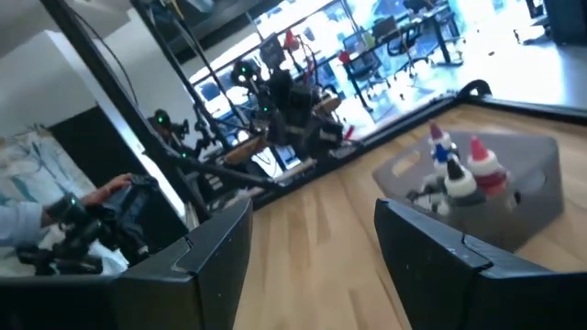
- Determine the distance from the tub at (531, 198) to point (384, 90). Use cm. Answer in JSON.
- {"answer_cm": 392.9}
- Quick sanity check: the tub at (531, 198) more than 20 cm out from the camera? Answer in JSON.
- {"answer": true}
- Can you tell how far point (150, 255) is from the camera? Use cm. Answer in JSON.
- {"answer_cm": 81.1}
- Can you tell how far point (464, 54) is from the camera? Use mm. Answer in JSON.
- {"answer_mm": 3810}
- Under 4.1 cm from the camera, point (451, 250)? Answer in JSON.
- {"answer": false}
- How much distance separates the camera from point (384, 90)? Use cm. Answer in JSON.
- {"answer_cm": 396.5}
